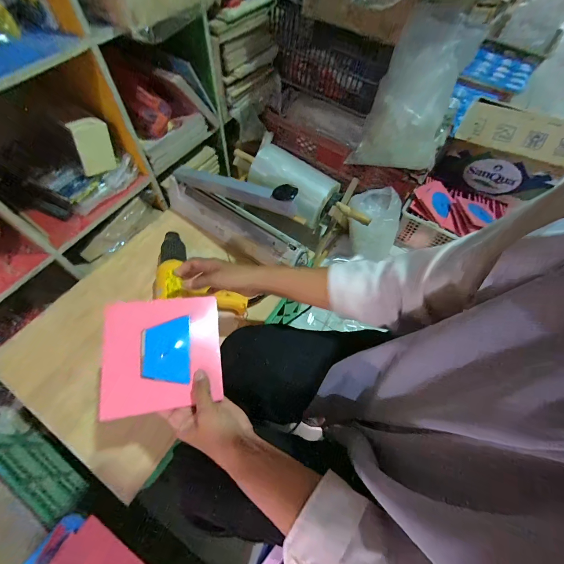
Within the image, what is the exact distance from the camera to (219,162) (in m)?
0.924

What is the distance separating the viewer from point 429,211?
101.1 centimetres

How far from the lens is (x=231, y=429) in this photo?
32.2cm

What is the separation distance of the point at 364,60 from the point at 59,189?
2.889 ft

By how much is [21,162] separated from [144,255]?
29.8cm

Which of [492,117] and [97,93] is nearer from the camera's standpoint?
[97,93]

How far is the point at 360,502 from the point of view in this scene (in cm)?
29.4

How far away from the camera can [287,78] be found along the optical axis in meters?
0.944

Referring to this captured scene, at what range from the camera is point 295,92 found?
97.2 centimetres

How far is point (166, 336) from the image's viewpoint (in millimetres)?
361

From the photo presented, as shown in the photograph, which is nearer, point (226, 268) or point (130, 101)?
point (226, 268)

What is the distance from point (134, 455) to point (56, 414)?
160 mm

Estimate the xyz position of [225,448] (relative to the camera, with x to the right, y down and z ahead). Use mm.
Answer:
(-65, 189, 311)

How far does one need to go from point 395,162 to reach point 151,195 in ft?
2.581

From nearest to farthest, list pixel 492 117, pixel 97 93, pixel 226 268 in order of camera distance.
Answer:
1. pixel 226 268
2. pixel 97 93
3. pixel 492 117

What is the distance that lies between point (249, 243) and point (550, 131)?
1.044 m

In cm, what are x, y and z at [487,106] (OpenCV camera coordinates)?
(69.5, -59.4, 92.9)

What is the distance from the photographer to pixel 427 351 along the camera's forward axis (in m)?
0.264

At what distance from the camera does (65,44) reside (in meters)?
0.462

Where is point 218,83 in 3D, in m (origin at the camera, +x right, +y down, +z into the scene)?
(-0.176, -0.550, 0.761)

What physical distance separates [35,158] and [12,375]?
1.454ft

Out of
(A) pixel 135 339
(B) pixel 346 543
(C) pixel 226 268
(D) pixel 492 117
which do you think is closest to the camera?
(B) pixel 346 543

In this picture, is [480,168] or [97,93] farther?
[480,168]
